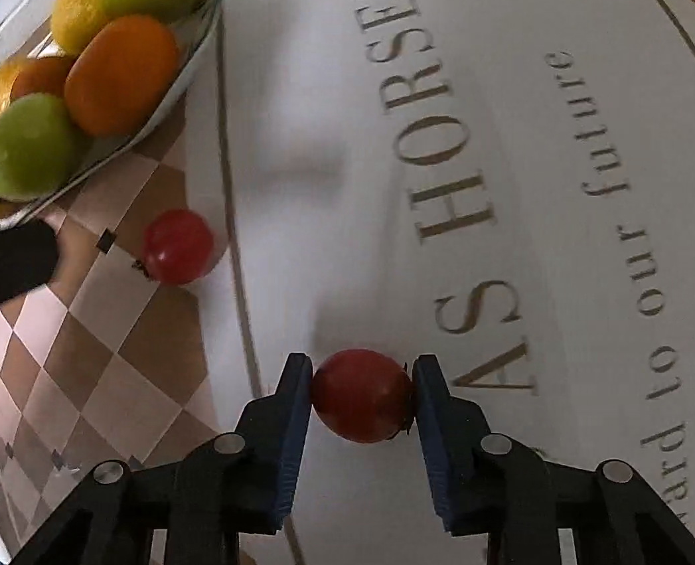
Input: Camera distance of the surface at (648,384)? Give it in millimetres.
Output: 113 mm
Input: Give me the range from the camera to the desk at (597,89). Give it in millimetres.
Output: 129 mm
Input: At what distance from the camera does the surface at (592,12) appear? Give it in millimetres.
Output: 130 mm
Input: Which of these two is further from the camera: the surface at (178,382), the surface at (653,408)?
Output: the surface at (178,382)
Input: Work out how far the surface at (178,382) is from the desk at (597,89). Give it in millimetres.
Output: 218 mm
